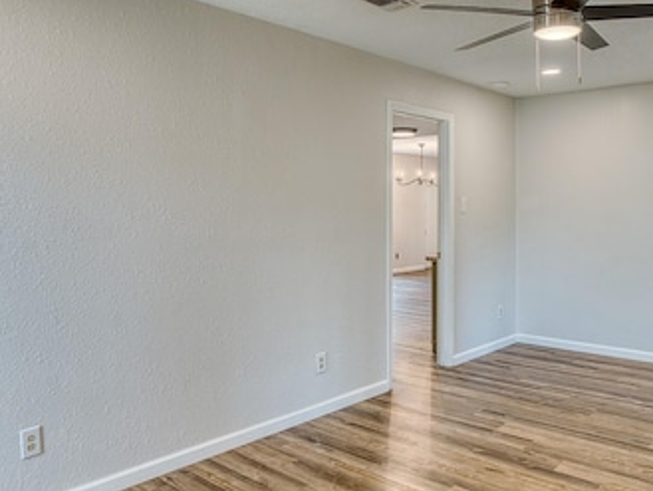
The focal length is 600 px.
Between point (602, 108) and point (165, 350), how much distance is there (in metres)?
4.43

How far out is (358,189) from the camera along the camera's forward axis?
4.24 meters

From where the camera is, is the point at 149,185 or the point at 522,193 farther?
the point at 522,193

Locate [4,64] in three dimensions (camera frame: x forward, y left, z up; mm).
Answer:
(2609, 1364, 775)

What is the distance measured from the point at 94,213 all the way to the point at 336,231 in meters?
1.67

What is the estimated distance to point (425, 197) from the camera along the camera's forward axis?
12.8 m

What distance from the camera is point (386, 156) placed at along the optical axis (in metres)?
4.41

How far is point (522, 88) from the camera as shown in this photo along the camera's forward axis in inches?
213

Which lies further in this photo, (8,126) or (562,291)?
(562,291)

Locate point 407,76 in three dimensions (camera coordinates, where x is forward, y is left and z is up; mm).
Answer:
(4580, -641, 1319)

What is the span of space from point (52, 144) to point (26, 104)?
20 cm

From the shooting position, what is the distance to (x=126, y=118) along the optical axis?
3.00 m

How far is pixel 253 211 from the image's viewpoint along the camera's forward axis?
11.7 ft

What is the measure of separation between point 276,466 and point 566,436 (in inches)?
69.4

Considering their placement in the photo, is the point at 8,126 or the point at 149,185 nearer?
the point at 8,126

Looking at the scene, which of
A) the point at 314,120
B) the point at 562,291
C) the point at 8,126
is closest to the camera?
the point at 8,126

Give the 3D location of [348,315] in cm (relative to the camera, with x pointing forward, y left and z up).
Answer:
(423, -16, -48)

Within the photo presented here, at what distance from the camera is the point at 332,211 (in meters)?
4.06

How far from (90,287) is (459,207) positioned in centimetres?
330

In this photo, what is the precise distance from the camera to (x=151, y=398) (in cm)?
317

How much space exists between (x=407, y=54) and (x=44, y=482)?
337 cm

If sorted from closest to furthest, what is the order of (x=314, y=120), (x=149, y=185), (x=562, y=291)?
(x=149, y=185) < (x=314, y=120) < (x=562, y=291)

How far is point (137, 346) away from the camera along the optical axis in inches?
122
